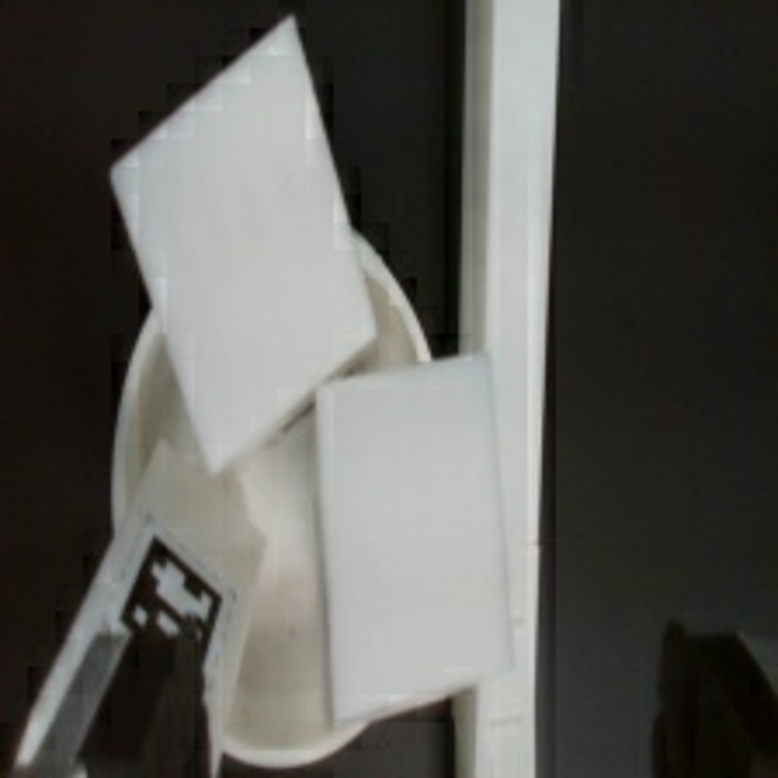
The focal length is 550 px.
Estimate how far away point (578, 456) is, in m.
0.22
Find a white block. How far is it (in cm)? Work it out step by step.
Location: (234, 210)
Opposite edges: (146, 281), (347, 214)
Apparent span = √((347 − 146)² + (281 − 214)²) = 212 px
True span ≈ 3.6 cm
Depth = focal length × true span ÷ apparent span = 550 × 3.6 ÷ 212 = 9.3 cm
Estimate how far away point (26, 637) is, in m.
0.19
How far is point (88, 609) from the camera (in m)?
0.12
